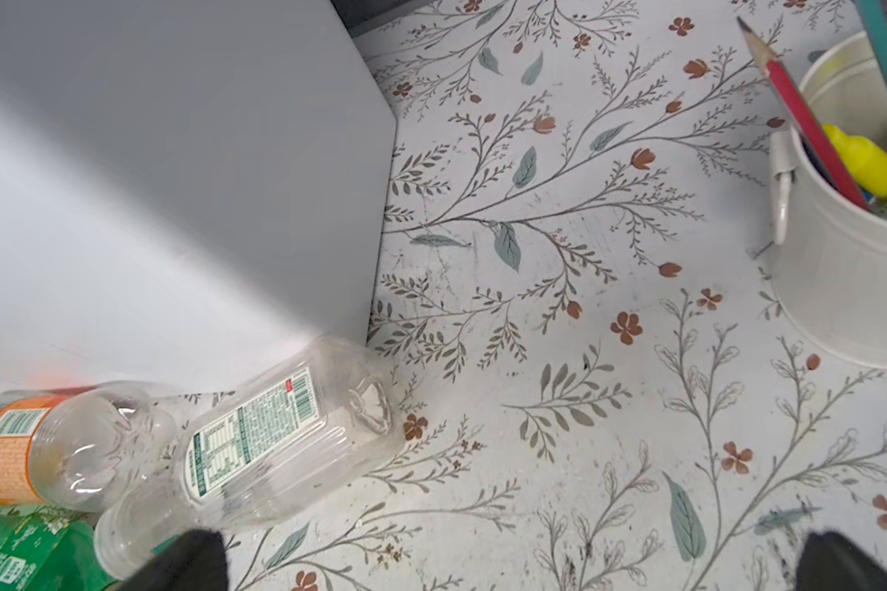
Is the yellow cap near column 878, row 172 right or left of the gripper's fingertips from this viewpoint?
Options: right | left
right
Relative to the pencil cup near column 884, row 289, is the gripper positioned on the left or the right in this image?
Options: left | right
left
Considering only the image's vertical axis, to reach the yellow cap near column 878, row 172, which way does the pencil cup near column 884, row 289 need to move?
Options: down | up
up
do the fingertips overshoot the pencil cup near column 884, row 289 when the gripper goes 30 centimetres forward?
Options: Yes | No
Yes
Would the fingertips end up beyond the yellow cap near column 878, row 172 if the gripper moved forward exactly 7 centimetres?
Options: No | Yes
No
